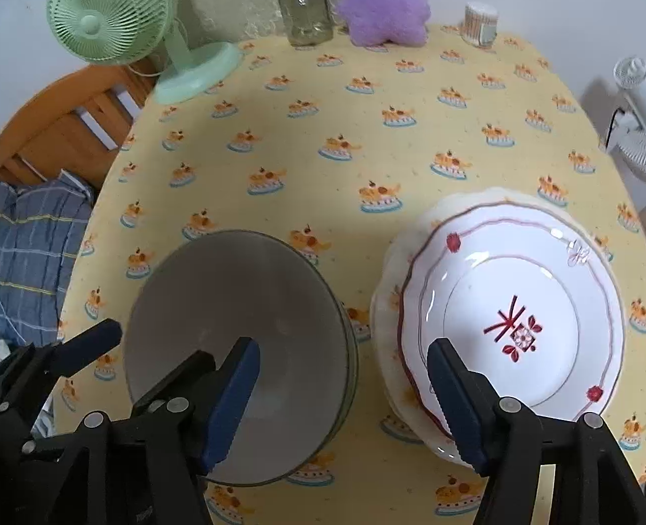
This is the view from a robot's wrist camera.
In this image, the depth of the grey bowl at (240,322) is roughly 15.4 cm.
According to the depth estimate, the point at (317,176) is 29.3 cm from the camera.
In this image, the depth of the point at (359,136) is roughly 30.6 cm.
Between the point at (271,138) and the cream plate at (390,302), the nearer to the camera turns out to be the cream plate at (390,302).
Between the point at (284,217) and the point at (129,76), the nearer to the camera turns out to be the point at (284,217).
